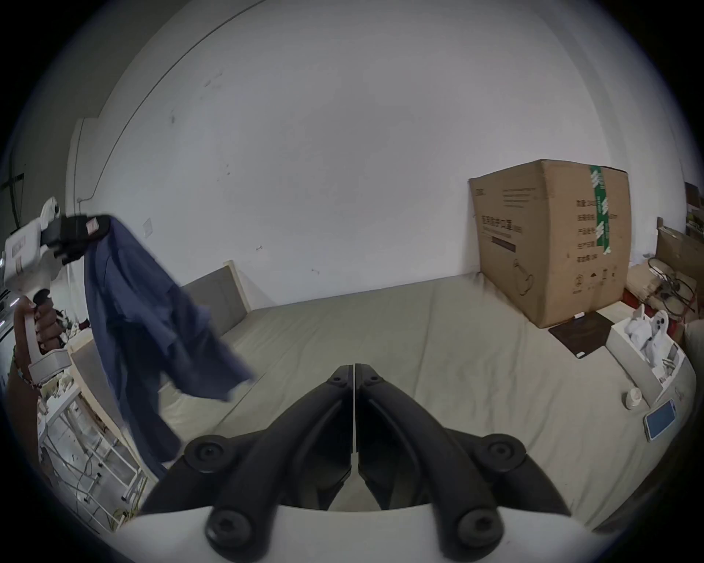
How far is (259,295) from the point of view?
1.328 metres

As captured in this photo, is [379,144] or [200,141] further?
[200,141]

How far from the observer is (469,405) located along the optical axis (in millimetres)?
346

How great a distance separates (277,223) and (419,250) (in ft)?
2.668

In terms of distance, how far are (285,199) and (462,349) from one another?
43.30 inches

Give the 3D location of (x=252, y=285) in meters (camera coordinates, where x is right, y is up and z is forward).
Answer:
(-0.674, -0.026, 1.309)

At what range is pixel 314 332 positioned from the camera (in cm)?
83.7

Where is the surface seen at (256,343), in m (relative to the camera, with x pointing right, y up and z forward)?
(-0.429, -0.279, 0.851)

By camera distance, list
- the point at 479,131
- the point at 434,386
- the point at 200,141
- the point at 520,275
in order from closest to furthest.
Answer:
1. the point at 434,386
2. the point at 520,275
3. the point at 479,131
4. the point at 200,141

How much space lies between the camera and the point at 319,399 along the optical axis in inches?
2.98

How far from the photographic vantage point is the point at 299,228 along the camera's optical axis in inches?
44.07

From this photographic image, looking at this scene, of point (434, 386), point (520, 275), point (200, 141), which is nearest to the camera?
point (434, 386)

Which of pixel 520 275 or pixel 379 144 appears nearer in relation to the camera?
pixel 520 275

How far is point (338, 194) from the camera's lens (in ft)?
3.344

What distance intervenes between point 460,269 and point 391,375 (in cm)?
78.3

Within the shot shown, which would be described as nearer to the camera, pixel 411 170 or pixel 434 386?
pixel 434 386

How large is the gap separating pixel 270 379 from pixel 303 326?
0.346 m

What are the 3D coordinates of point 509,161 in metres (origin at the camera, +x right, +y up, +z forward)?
(0.840, 0.642, 0.774)

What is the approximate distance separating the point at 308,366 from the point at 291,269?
0.718 metres

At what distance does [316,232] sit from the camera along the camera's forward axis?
111.0 centimetres

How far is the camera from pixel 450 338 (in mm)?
577

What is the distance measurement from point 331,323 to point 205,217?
119.9cm

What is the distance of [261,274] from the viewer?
1266mm
